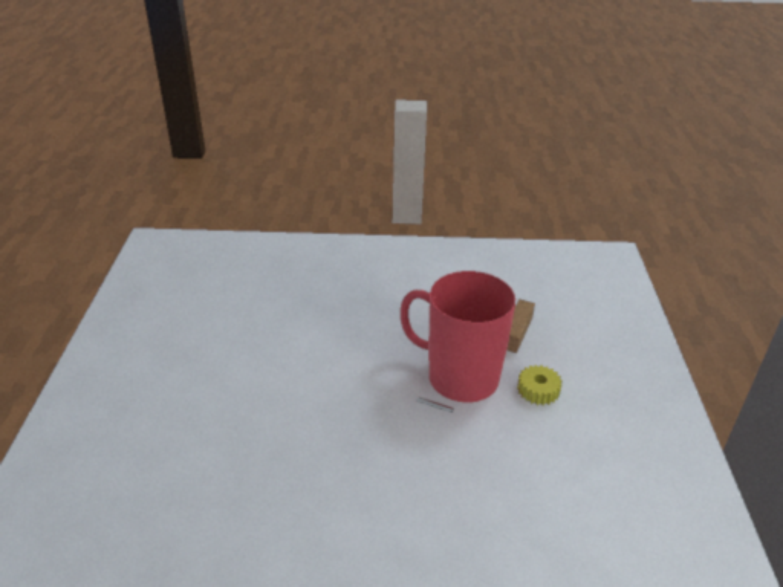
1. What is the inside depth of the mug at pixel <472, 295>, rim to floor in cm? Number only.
10.8
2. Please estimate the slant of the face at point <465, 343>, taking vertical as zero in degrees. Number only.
1
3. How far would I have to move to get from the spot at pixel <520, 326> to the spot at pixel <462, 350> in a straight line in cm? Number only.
13.3
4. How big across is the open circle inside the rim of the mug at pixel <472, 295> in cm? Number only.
8.2
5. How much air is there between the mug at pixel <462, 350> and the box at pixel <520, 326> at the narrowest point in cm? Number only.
2.4
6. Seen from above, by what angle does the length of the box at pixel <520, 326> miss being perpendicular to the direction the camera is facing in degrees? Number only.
66
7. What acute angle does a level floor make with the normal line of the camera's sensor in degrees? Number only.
38
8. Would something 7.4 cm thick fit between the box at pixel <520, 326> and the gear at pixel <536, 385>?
no
